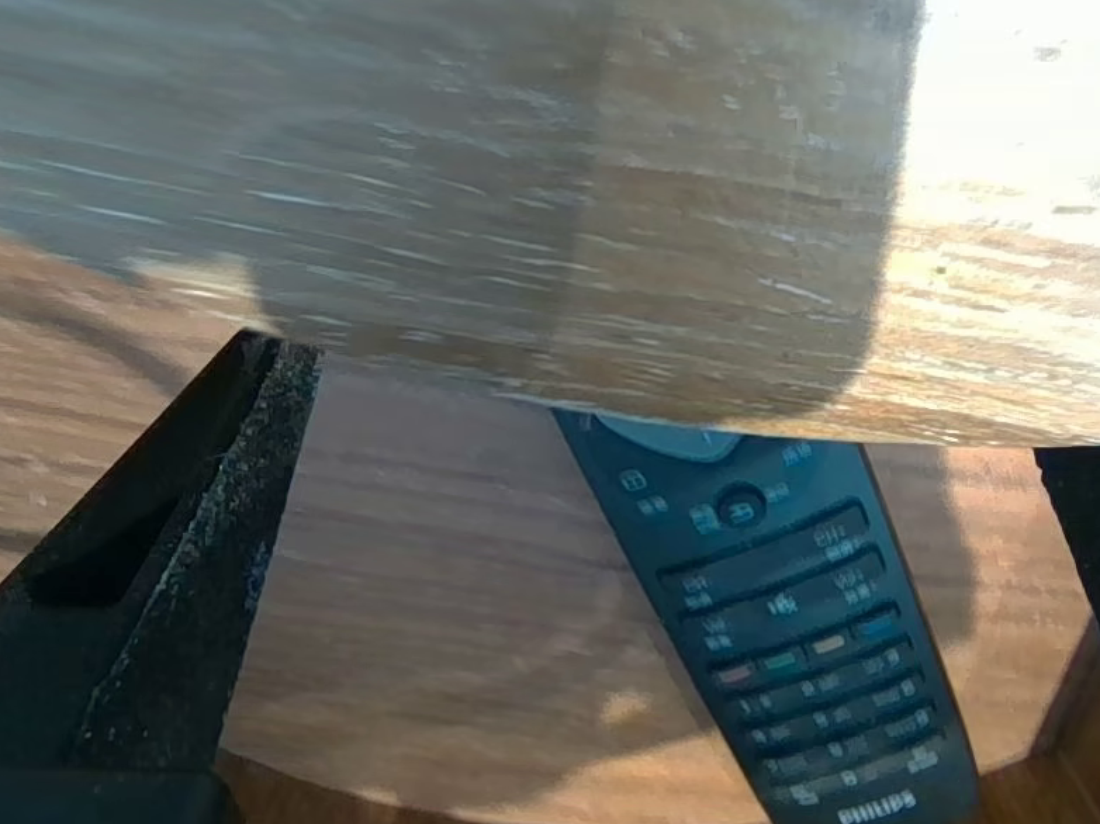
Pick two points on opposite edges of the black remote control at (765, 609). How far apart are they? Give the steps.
Real span ~ 4.7 cm
Opposite edges: (681, 654), (895, 542)
Span in the image = sqrt((895 - 681)**2 + (654 - 542)**2) = 242 px
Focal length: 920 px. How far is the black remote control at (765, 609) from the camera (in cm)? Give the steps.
Distance from the camera = focal length * real span / span in the image = 920 * 4.7 / 242 = 17.9 cm
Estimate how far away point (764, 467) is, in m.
0.162
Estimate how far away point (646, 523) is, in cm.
16.9
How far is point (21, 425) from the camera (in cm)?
18.4
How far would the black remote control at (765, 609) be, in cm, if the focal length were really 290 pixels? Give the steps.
Distance from the camera = focal length * real span / span in the image = 290 * 4.7 / 242 = 5.6 cm
